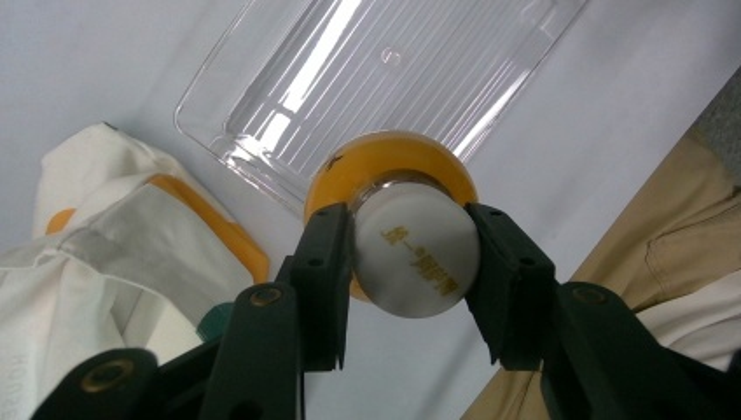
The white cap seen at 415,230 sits 9 centimetres from the camera.
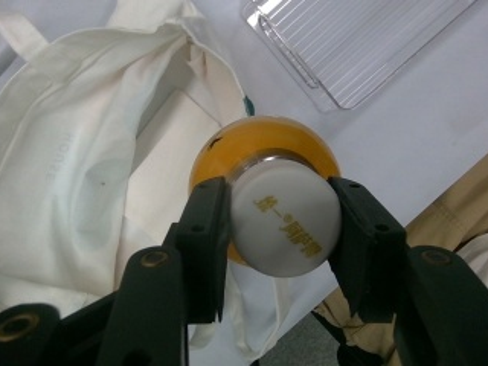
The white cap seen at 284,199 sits 9 centimetres from the camera.
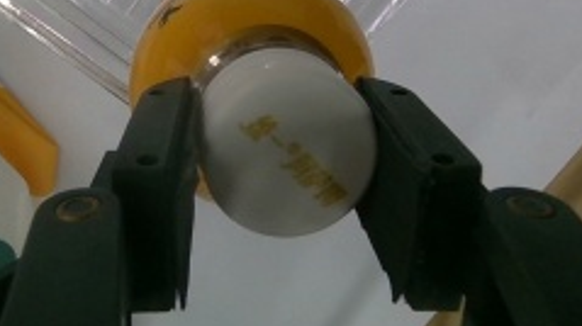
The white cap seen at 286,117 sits 9 centimetres from the camera.
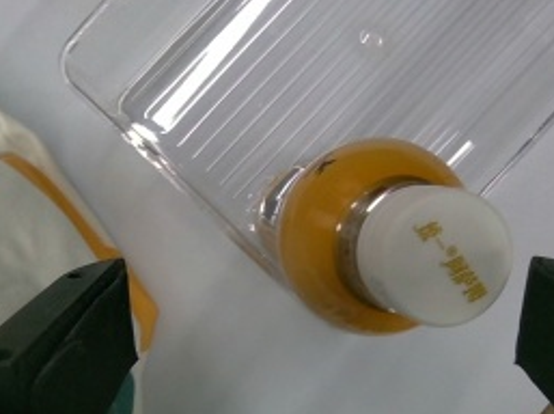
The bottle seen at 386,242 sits 10 centimetres from the camera.
